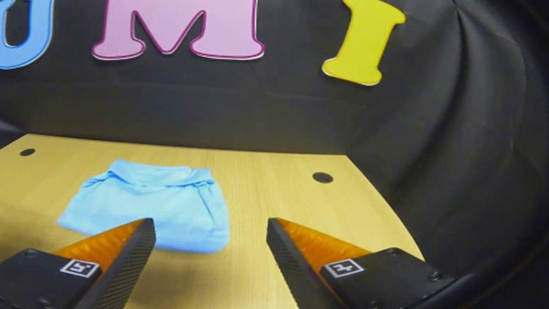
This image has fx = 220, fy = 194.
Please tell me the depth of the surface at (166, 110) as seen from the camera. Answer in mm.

475 millimetres

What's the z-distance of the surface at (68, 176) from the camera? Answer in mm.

336 millimetres

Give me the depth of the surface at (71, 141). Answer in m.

0.455 metres

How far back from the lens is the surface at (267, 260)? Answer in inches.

12.8 inches

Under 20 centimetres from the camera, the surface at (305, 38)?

No

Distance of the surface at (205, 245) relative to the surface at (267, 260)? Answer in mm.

109 millimetres

